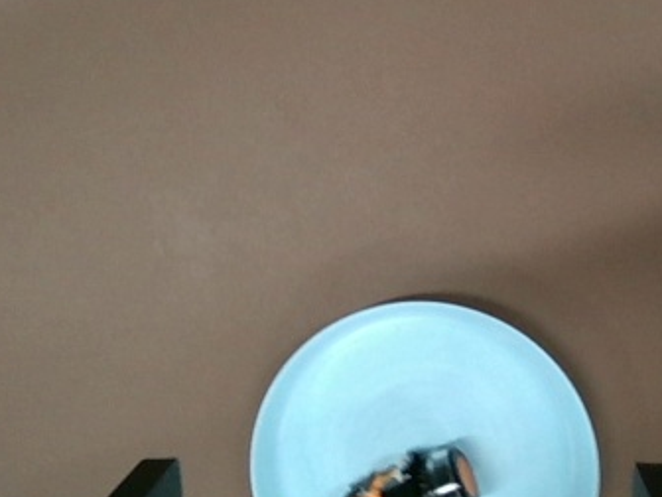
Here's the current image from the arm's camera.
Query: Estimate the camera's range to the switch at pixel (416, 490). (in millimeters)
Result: 399 millimeters
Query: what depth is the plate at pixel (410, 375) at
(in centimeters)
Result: 41.6 centimeters
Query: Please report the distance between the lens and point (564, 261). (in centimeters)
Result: 39.5 centimeters
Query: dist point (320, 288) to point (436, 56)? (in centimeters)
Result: 14.1 centimeters
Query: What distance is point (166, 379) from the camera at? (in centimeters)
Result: 45.4 centimeters
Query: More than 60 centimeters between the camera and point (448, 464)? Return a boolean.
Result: false
